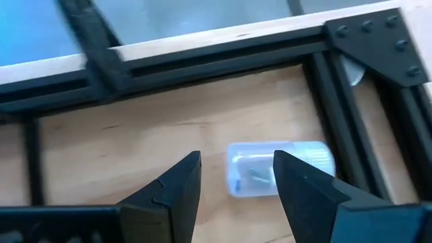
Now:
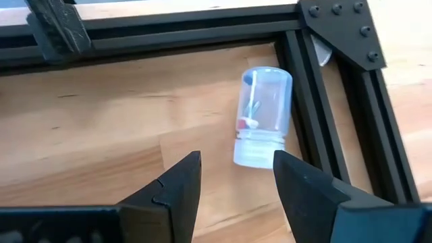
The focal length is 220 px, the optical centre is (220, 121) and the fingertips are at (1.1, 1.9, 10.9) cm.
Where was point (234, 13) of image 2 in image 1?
[260, 40]
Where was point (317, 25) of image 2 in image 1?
[346, 45]
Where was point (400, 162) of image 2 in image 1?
out of view
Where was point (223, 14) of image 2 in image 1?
[249, 43]
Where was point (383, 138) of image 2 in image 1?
out of view
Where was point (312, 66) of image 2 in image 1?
[342, 86]
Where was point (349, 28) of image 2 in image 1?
[383, 44]
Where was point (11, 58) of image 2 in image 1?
[70, 98]
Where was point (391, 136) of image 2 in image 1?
out of view
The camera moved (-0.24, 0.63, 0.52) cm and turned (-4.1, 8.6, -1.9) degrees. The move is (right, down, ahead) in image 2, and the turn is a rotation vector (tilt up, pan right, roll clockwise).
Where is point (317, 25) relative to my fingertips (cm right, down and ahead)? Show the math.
Same point in image 1: (346, 45)
Lens distortion: small
With the camera's turn undone = (346, 45) rotated by (4.1, -8.6, 1.9) degrees = (310, 37)
Parallax in y = 37 − 25 = 12 px
Pixels from centre = 37 − 121 = -84 px
Depth = (focal length × move down − pixels from centre × move ahead) ÷ parallax = (220 × 0.63 − (-84) × 0.52) ÷ 12 = (138.6 − (-43.68)) ÷ 12 = 182.28 ÷ 12 = 15.2 cm
Right of the camera = (x − centre x) × depth ÷ focal length = (317 − 220) × 15.2 ÷ 220 = 6.7 cm
Down from the camera = (y − centre y) × depth ÷ focal length = (25 − 121) × 15.2 ÷ 220 = -6.6 cm
From the fingertips = (right, down, depth) − fingertips = (6.7, -6.6, 15.2) − (1.1, 1.9, 10.9) = (5.6, -8.5, 4.3) cm
Between the fingers? no
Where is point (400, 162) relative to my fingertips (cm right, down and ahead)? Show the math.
Same point in image 1: out of view, so can't triangulate
Depth ≈ 16.5 cm
Right of the camera ≈ 13.7 cm
Down from the camera ≈ 3.1 cm
From the fingertips = (right, down, depth) − fingertips = (13.7, 3.1, 16.5) − (1.1, 1.9, 10.9) = (12.6, 1.2, 5.6) cm
Between the fingers? no
